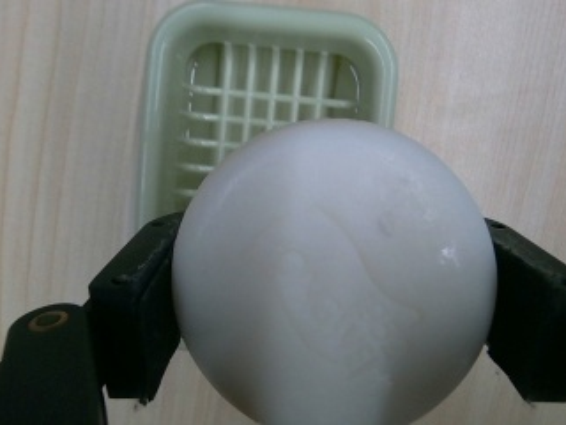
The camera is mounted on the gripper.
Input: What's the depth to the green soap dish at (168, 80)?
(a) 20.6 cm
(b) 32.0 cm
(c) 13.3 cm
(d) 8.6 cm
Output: (c)
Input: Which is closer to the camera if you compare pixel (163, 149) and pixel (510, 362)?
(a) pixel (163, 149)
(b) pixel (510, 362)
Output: (b)
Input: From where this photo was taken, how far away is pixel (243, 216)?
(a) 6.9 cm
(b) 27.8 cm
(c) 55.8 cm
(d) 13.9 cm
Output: (a)
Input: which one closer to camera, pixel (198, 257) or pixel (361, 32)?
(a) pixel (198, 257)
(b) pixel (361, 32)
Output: (a)
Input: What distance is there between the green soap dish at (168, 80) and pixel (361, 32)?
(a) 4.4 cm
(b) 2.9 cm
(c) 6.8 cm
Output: (c)
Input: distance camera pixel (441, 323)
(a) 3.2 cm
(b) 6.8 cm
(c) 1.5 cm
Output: (b)
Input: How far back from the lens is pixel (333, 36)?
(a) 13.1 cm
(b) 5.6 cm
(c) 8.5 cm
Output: (a)
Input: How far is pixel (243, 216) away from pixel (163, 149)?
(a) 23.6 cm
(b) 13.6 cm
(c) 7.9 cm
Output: (c)
